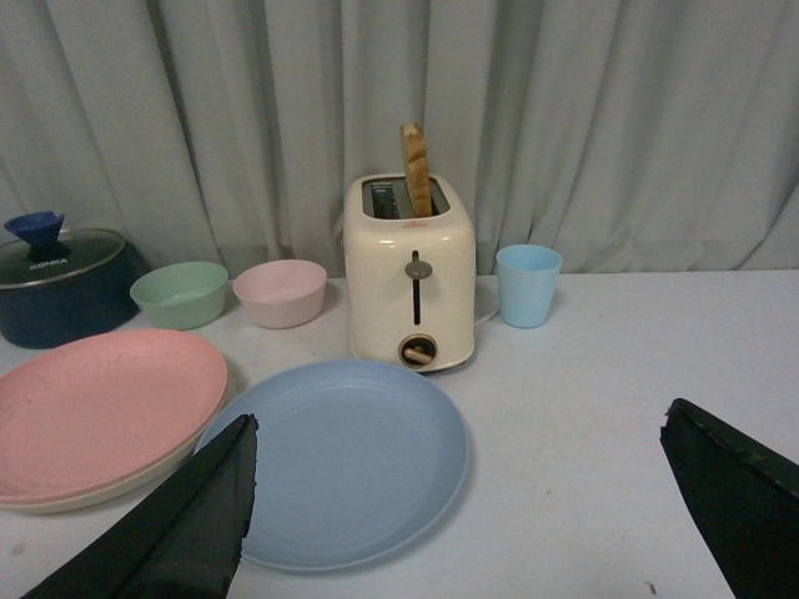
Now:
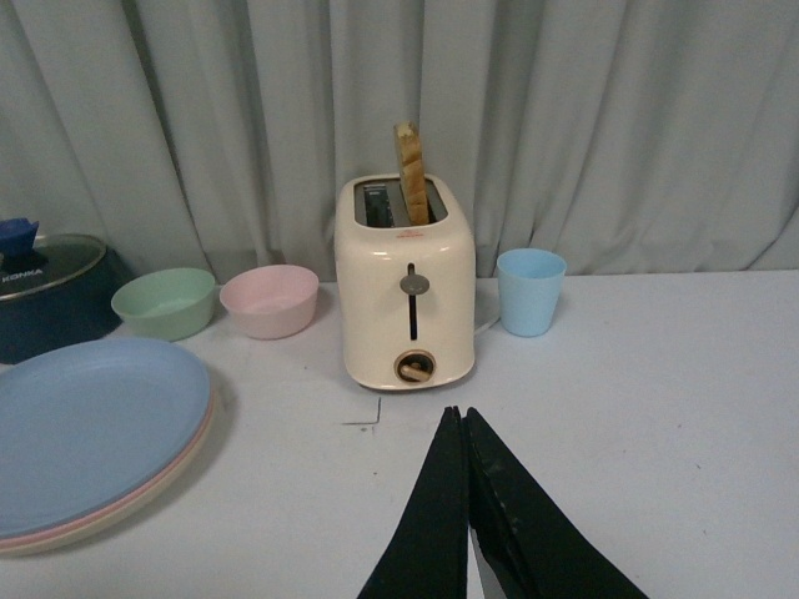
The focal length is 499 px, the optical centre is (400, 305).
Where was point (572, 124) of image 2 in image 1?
[568, 127]
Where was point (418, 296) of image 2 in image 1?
[422, 281]
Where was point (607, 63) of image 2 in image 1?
[600, 69]
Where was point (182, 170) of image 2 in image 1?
[200, 168]
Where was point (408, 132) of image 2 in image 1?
[414, 132]
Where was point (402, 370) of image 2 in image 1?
[406, 352]
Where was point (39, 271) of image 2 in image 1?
[64, 260]
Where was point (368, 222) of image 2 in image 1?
[375, 215]
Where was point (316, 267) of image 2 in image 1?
[324, 262]
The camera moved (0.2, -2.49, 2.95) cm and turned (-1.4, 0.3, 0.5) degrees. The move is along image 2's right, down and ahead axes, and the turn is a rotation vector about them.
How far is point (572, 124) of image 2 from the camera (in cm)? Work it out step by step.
Same point in image 1: (568, 127)
Lens distortion: small
Corrected for the turn = (568, 127) rotated by (1.4, -0.3, -0.5) degrees = (565, 112)
Disparity in y = 112 - 124 = -12 px
Pixels from centre = 112 - 305 = -193 px
Depth = (focal length * move down - pixels from centre * move ahead) / disparity = (499 * (-2.49) - (-193) * 2.95) / (-12) = (-1242.51 - (-569.35)) / (-12) = -673.16 / (-12) = 56.1 cm
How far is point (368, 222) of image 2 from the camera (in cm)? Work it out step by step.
Same point in image 1: (375, 215)
Lens distortion: small
Corrected for the turn = (375, 215) rotated by (1.4, -0.3, -0.5) degrees = (371, 203)
Disparity in y = 203 - 222 = -19 px
Pixels from centre = 203 - 305 = -102 px
Depth = (focal length * move down - pixels from centre * move ahead) / disparity = (499 * (-2.49) - (-102) * 2.95) / (-19) = (-1242.51 - (-300.9)) / (-19) = -941.61 / (-19) = 49.6 cm
